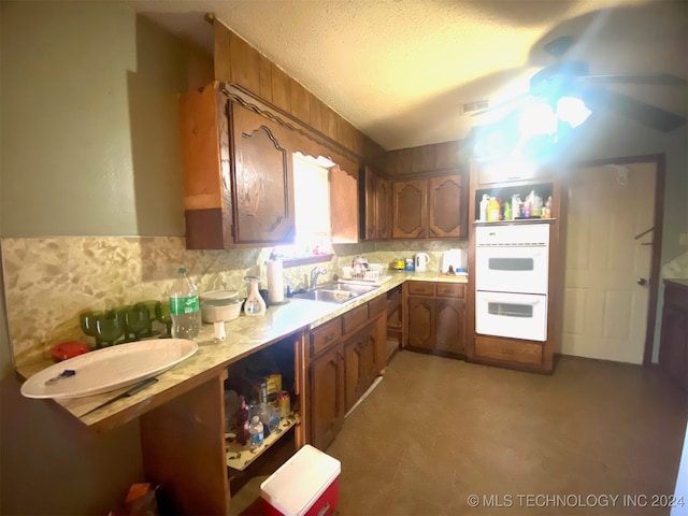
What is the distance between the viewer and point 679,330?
2.15m

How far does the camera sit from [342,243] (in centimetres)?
278

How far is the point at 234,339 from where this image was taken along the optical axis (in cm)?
116

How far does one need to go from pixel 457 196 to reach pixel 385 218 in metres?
0.85

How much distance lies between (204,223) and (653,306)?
3.89m

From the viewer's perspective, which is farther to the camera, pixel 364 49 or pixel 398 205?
pixel 398 205

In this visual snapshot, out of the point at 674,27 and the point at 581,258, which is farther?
the point at 581,258

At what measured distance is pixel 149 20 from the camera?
129 cm

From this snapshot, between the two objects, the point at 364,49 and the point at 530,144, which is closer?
the point at 364,49

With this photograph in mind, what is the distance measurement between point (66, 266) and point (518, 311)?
317 centimetres

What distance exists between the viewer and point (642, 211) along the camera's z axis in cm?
244

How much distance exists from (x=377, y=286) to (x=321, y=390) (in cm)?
111

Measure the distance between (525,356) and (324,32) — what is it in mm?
3039

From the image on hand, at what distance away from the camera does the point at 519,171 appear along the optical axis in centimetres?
239

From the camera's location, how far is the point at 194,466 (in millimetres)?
1040

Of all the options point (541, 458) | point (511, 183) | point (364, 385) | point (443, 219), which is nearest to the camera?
point (541, 458)

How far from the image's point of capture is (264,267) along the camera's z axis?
190 cm

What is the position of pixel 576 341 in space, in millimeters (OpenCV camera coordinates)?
(2504, 896, 2760)

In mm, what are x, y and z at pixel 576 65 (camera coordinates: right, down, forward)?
(1324, -1098, 1459)

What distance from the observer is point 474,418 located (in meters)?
1.86

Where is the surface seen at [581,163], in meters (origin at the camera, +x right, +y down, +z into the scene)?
(2.40, -0.95, 2.59)

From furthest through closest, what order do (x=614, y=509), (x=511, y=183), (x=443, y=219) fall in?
(x=443, y=219) > (x=511, y=183) > (x=614, y=509)

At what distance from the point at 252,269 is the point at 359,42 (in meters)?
1.53
